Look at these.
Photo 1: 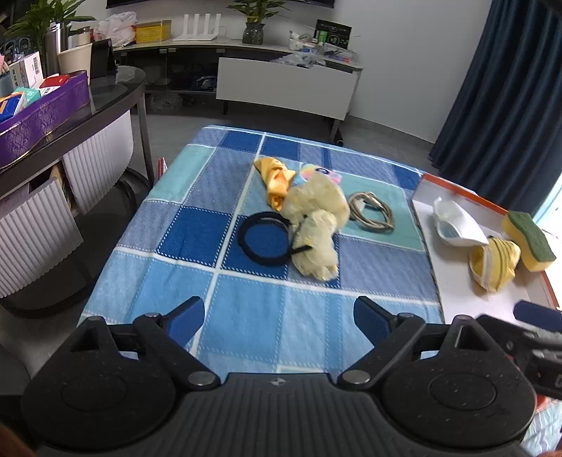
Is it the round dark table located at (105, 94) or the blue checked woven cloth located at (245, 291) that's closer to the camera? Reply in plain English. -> Should be the blue checked woven cloth.
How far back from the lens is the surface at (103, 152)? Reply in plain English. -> 410 millimetres from the camera.
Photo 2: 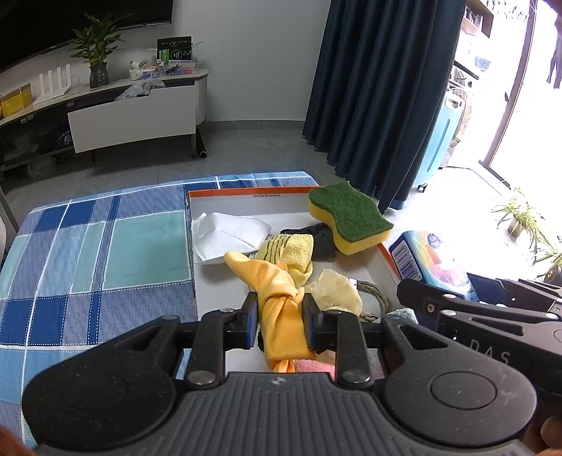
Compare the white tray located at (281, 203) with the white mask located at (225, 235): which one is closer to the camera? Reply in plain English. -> I'd say the white mask.
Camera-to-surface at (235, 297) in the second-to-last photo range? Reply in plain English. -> I'd estimate 205 millimetres.
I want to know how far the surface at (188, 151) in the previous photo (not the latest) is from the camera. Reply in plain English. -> The camera is 337 millimetres from the surface at (188, 151) in the previous photo (not the latest).
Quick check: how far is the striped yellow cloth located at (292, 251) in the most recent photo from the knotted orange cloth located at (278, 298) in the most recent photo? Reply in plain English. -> Roughly 129 millimetres in a straight line.
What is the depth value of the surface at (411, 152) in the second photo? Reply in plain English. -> Close to 838 millimetres.
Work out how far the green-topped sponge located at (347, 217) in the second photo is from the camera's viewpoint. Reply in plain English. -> Roughly 295 millimetres from the viewpoint.
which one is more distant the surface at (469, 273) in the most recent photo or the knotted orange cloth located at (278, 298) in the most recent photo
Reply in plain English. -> The surface at (469, 273) in the most recent photo is deeper.
